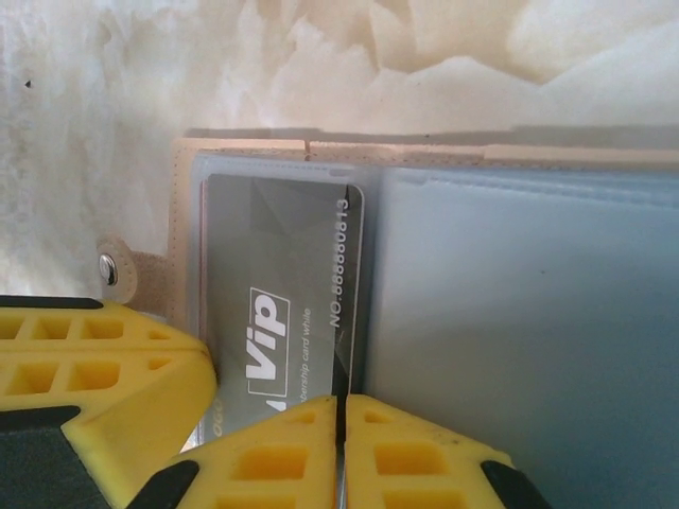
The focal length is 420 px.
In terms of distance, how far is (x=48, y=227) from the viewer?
0.22 metres

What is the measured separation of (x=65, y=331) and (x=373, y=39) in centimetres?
11.0

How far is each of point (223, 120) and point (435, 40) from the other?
0.07m

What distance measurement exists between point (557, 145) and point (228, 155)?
80 millimetres

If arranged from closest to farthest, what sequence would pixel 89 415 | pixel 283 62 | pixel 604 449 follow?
pixel 604 449 → pixel 89 415 → pixel 283 62

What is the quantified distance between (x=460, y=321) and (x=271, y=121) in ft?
0.24

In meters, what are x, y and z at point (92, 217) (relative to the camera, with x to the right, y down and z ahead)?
(-0.109, -0.018, 0.183)

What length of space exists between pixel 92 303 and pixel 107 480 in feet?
0.17

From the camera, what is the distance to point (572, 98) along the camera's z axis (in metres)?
0.07

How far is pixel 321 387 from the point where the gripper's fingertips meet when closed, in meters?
0.008

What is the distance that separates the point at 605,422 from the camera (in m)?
0.06

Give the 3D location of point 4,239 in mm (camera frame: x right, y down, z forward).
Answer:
(-216, -13, 266)

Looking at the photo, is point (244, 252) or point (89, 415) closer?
point (89, 415)

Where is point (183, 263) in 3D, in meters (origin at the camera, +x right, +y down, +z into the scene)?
(-0.051, 0.001, 0.137)

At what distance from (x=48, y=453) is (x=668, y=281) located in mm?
113

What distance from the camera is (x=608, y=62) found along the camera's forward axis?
65 mm

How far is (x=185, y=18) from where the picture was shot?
0.430 feet

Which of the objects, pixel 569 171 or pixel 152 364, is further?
pixel 152 364

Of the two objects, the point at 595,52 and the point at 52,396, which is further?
the point at 52,396

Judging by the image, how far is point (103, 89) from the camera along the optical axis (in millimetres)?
168

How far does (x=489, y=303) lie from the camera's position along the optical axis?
2.87 inches

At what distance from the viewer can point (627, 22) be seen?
0.06 metres

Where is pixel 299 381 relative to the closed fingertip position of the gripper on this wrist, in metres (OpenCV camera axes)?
(-0.010, -0.006, 0.005)

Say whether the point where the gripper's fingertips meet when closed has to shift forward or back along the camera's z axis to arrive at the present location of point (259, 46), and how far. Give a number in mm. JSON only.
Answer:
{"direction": "forward", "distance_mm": 19}

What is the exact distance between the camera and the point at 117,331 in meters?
0.12

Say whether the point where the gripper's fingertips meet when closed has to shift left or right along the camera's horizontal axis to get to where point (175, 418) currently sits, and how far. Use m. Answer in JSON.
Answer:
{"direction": "left", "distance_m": 0.043}

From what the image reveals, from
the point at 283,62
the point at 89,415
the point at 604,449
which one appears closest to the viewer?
the point at 604,449
